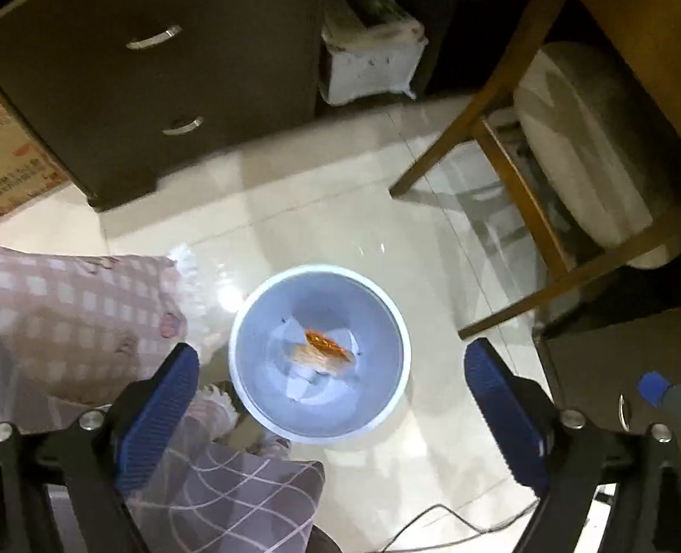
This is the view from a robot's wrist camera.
From where this photo was taken, how far away is the spot at pixel 429,366 in centimeters? 75.1
At what distance from the camera does the wooden chair near 589,138 appear in centimeters? 43.6
What distance separates the dark two-drawer cabinet near 153,51 from the camera in centimeters? 42.1
